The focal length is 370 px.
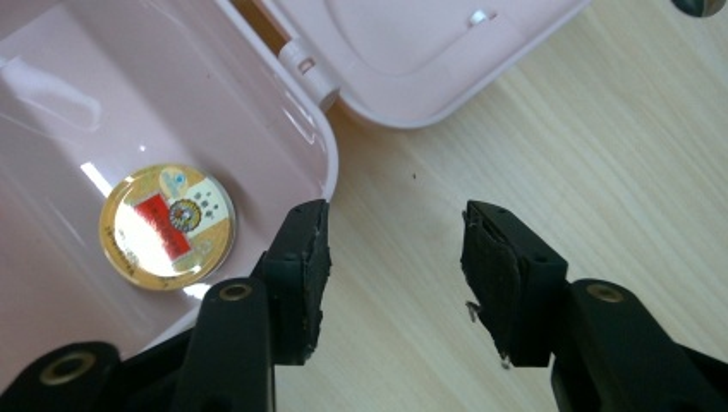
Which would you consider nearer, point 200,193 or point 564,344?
point 564,344

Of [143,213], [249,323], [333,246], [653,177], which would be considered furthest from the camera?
[653,177]

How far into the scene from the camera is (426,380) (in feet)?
0.770

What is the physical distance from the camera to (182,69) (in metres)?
0.236

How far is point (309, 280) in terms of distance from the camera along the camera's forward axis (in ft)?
0.257

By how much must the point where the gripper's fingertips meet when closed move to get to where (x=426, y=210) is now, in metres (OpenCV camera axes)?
(0.032, -0.003, 0.130)

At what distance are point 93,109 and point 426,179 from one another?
21.4 centimetres

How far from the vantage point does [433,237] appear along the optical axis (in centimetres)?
24.2

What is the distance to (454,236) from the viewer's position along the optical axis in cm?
24.3

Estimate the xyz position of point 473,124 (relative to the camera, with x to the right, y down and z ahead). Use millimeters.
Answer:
(73, -54, 249)

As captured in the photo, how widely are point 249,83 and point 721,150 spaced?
0.330 m

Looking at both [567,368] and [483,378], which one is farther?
[483,378]

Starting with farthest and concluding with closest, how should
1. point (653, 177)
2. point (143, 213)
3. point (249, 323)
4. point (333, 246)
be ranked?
1. point (653, 177)
2. point (333, 246)
3. point (143, 213)
4. point (249, 323)

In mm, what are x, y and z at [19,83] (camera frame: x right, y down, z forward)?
(-211, -75, 228)

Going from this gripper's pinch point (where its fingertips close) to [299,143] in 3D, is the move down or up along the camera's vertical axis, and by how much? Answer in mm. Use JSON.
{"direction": "up", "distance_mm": 46}

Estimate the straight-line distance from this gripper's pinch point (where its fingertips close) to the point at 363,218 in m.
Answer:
0.127

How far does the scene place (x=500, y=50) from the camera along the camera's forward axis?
0.253 metres

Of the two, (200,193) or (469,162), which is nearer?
(200,193)

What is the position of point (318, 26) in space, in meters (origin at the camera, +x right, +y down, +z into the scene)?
(-0.029, -0.115, 0.238)

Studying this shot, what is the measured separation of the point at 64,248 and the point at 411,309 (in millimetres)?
214

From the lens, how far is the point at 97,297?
22.1cm

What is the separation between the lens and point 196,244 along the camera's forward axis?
0.203 m

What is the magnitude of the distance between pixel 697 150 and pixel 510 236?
0.912 ft

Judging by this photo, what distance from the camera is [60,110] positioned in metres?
0.229

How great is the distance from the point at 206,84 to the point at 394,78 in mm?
121

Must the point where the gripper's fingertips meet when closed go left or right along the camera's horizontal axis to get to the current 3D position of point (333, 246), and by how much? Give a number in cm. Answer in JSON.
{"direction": "left", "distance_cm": 2.7}
